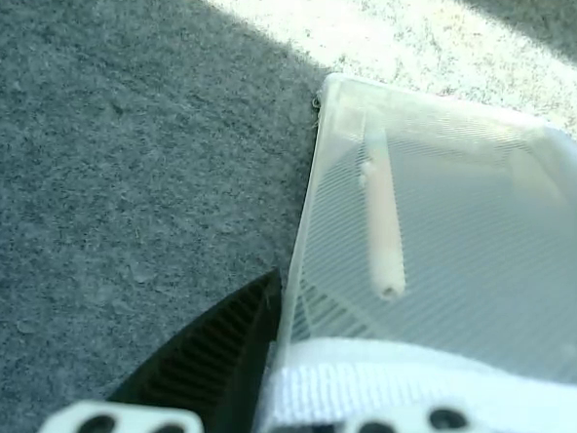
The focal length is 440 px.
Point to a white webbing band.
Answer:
[421,380]

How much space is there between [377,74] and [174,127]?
116 millimetres

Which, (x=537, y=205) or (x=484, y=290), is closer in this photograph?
(x=484, y=290)

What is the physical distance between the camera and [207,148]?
24.1 centimetres

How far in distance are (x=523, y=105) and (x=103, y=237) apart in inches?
9.87

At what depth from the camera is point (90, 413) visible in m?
0.070

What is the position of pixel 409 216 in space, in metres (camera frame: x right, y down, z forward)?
(0.060, 0.000, 0.215)

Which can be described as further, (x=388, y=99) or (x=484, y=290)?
(x=388, y=99)

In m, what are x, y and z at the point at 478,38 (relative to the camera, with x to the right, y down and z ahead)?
(0.109, -0.102, 0.252)

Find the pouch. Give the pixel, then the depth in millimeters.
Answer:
(450, 239), 211 millimeters

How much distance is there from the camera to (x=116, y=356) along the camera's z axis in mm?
245

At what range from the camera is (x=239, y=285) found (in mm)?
248

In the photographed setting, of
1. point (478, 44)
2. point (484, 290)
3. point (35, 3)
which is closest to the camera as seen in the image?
point (484, 290)

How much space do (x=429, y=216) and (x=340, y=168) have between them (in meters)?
0.051

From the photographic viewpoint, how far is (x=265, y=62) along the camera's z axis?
0.241 m

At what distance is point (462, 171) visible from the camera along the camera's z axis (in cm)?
23.8

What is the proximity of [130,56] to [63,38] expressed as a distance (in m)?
0.034

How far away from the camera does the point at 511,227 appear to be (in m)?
0.222

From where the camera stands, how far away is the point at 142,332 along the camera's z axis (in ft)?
0.806
